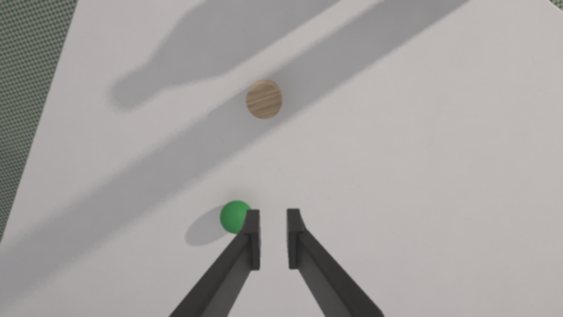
How much further along its pointing direction must the tool tip go to reach the level of pixel (x=436, y=48) in metres? Reply in plain English.
About 0.23 meters.

Tell me the along-axis distance from the gripper's tips to the ball. I need it in metres. Reply in plain English.
That'd be 0.20 meters.

From the wrist camera view, is the ball on the gripper's left side? Return a boolean.
True

What would it take, sideways and vertically, for the arm to point at the cylinder in metres? Reply in plain English.
Slide 0.01 meters left and 0.03 meters up.

How far in the gripper's pointing direction does the cylinder lie beyond the fingertips in metres? Reply in plain English.
Roughly 0.20 meters ahead of the tips.

How do I reposition the tool tip sideways and up or down so it's aimed at pixel (x=368, y=233) in metres? Reply in plain English.
The move is 0.13 meters right and 0.16 meters down.

how far from pixel (x=220, y=76) are the gripper tips right now
I need it in metres. Reply in plain English.
0.25 meters.

